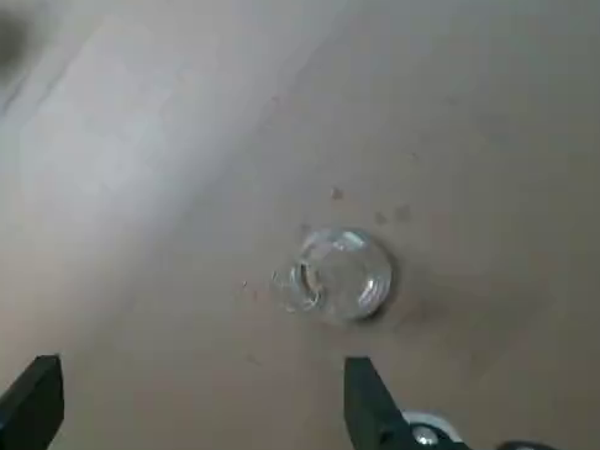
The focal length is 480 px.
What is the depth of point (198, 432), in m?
0.491
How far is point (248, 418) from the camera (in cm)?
47.0
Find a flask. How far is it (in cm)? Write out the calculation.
Position in the image: (337, 273)
Edge pixels: (273, 275), (390, 275)
Size in the image = 390 − 273 = 117 px
True size ≈ 11.0 cm
Distance from the camera = focal length × true size ÷ size in the image = 480 × 11.0 ÷ 117 = 45.1 cm
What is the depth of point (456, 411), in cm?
39.9
